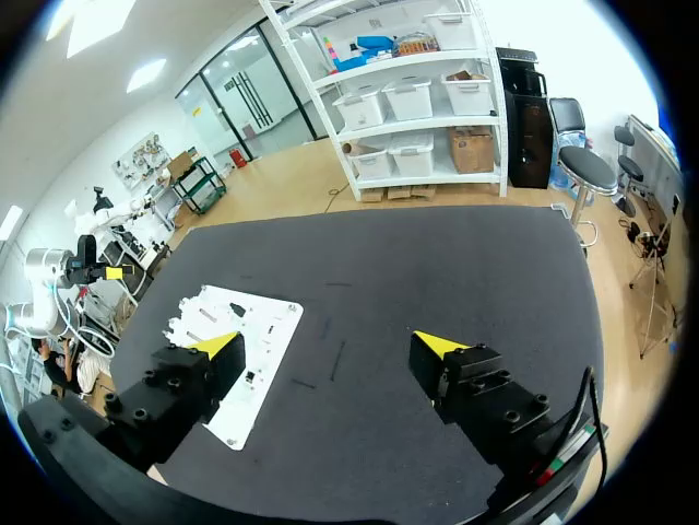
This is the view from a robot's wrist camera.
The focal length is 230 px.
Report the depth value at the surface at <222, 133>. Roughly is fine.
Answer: It's 3.2 m away.
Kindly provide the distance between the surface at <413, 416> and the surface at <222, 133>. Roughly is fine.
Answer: It's about 4.2 m.
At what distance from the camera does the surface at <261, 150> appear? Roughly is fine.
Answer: Looks like 3.4 m.
